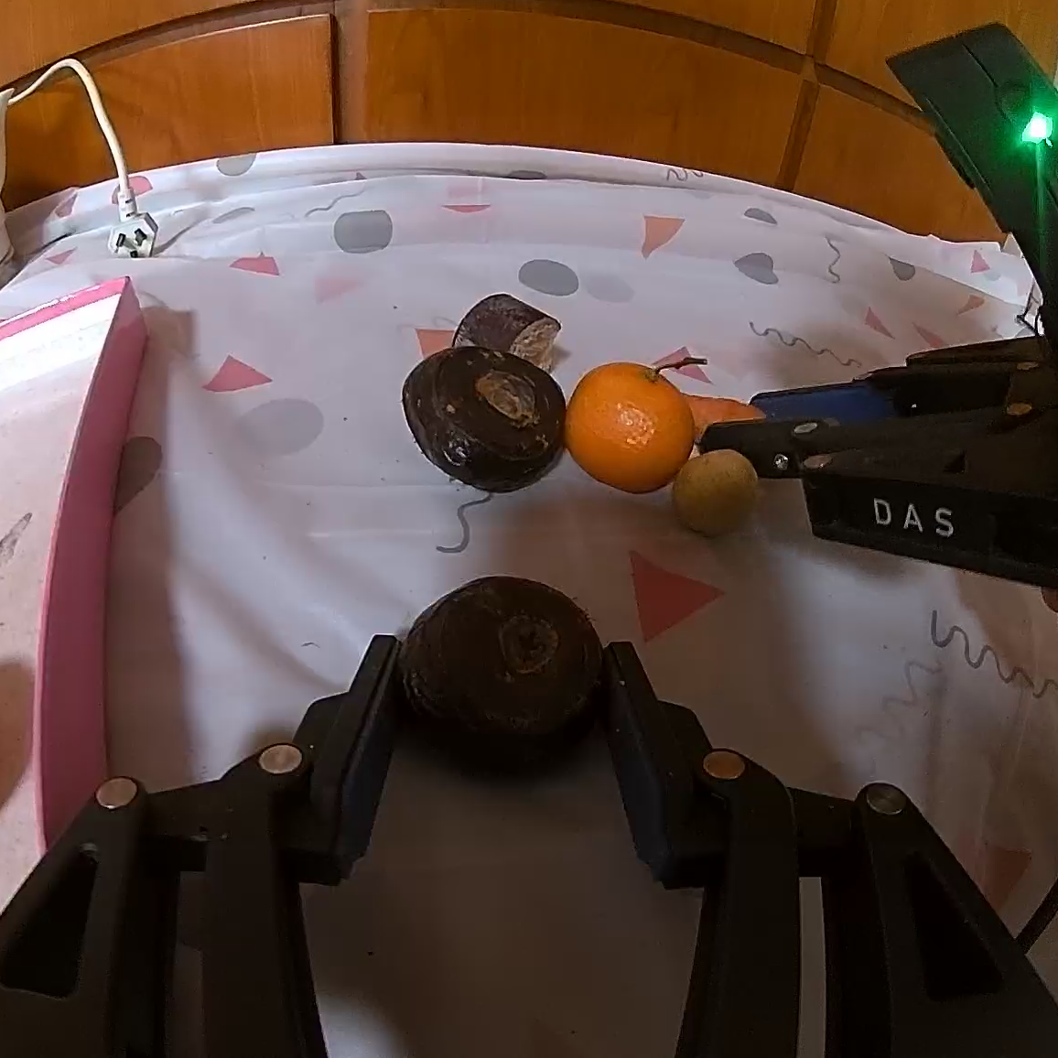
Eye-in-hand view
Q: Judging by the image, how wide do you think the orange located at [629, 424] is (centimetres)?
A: ~3.9 centimetres
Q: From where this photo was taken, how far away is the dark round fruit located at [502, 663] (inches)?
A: ~4.2 inches
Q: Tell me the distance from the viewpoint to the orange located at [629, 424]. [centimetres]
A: ~15.5 centimetres
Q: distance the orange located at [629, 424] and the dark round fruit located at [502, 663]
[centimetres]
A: ~8.2 centimetres
